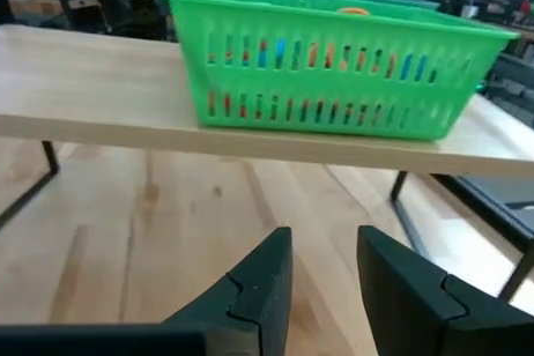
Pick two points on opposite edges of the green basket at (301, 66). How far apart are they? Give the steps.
Physical size ≈ 13.4 cm
Edges: (183, 51), (480, 80)
Apparent size = √((480 - 183)² + (80 - 51)²) = 298 px
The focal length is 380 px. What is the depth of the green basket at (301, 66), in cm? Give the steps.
Depth = focal length × physical size / apparent size = 380 × 13.4 / 298 = 17.1 cm
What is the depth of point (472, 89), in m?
0.178
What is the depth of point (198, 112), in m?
0.177
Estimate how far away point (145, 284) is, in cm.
28.0
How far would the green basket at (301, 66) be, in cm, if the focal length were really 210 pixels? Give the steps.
Depth = focal length × physical size / apparent size = 210 × 13.4 / 298 = 9.4 cm
